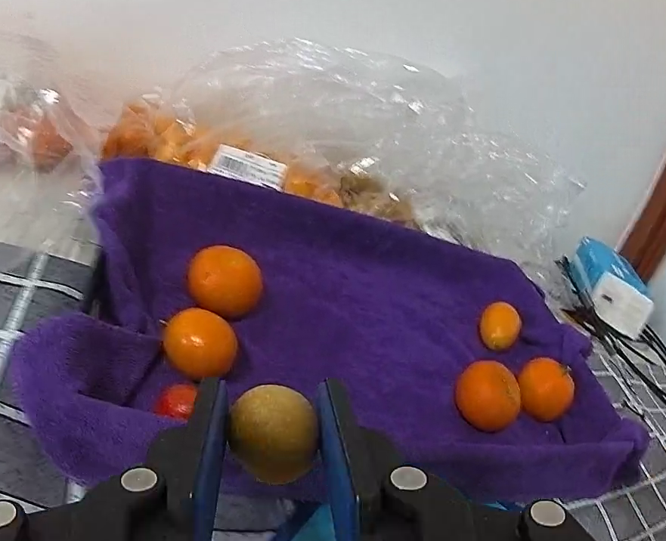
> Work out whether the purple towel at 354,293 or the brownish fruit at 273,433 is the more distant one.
the purple towel
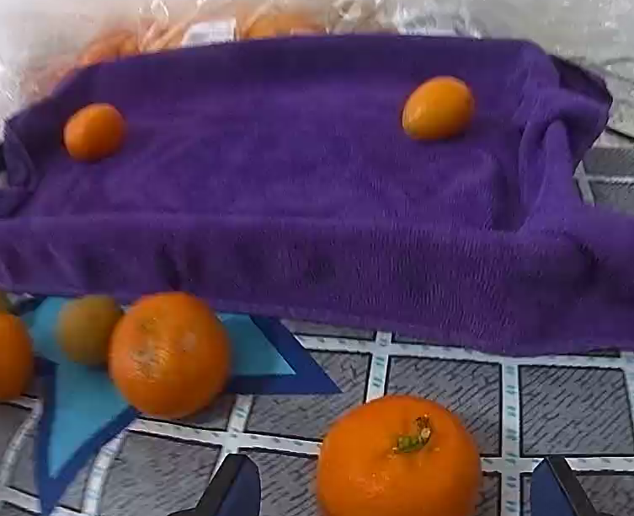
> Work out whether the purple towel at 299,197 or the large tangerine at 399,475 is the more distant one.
the purple towel
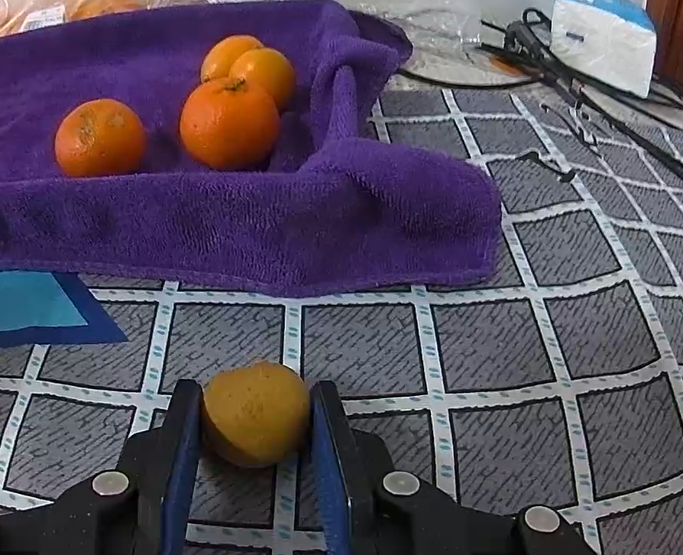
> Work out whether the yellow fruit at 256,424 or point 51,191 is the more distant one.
point 51,191
